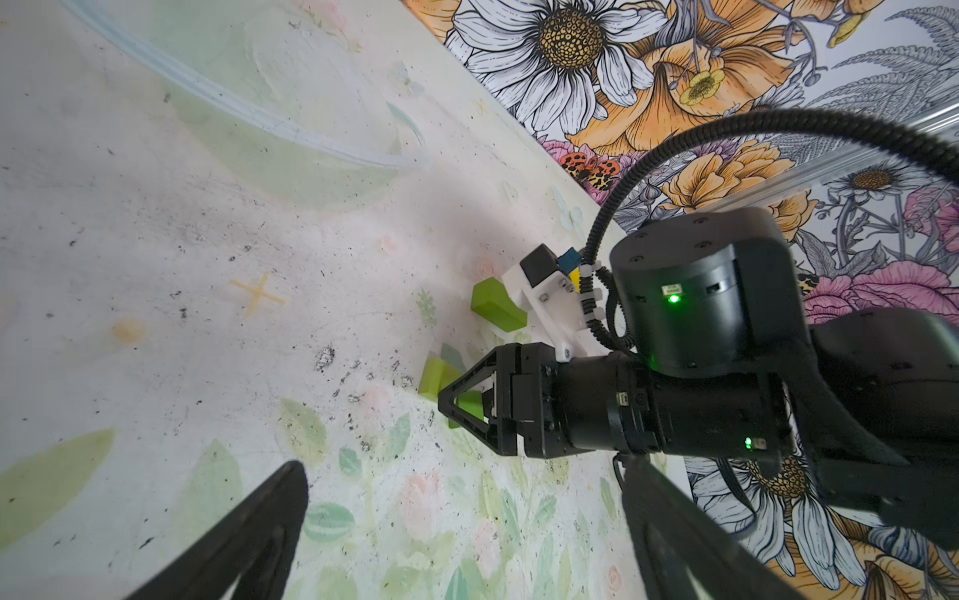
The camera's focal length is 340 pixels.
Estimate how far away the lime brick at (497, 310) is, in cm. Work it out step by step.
Actual span ~ 6.6 cm
Opposite edges: (476, 284), (514, 330)
Span in the image = sqrt((514 - 476)**2 + (330 - 284)**2) = 60 px
Depth = focal length * actual span / span in the image = 340 * 6.6 / 60 = 37.4 cm
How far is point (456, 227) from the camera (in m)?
0.388
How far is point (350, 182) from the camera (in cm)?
30.2
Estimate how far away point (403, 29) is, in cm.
43.7
